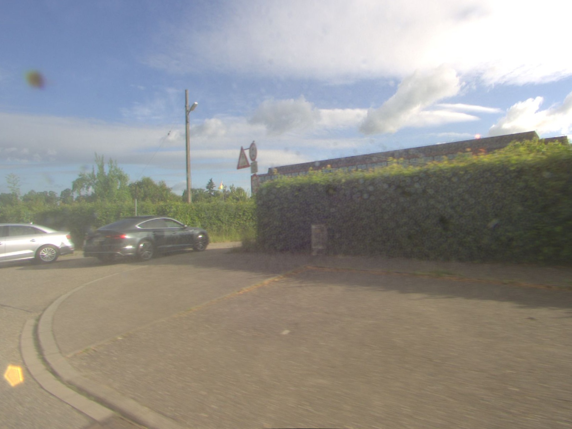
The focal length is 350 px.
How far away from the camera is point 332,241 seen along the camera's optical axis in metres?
9.64

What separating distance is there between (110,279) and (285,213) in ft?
15.8

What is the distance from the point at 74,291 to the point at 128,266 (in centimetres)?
330

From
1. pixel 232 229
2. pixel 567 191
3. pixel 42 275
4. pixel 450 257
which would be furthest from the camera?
pixel 232 229

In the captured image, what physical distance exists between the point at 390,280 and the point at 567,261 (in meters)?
3.50

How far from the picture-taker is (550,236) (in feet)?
22.0

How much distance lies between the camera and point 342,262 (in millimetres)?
8273

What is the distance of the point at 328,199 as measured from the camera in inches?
390

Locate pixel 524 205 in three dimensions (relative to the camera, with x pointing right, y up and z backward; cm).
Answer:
(486, 18, -694)

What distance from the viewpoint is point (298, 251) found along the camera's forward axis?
10332 millimetres

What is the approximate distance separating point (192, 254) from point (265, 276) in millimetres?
5796

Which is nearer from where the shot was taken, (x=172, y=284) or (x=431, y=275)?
(x=431, y=275)

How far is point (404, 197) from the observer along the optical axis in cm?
840

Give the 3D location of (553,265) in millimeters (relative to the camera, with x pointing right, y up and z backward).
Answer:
(5282, -956, -6667)

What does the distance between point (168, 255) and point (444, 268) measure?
9.03 m

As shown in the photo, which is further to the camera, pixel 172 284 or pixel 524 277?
pixel 172 284

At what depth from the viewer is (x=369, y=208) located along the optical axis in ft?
29.3

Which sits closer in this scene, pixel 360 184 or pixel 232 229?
pixel 360 184

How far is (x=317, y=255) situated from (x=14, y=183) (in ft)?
48.5

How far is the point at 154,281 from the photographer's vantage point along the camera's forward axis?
7.37 m

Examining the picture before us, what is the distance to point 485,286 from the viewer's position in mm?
5768

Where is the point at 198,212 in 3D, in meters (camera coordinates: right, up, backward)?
(-4.76, 0.07, -19.45)

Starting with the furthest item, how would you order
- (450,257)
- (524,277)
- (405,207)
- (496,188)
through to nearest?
(405,207) > (450,257) > (496,188) > (524,277)
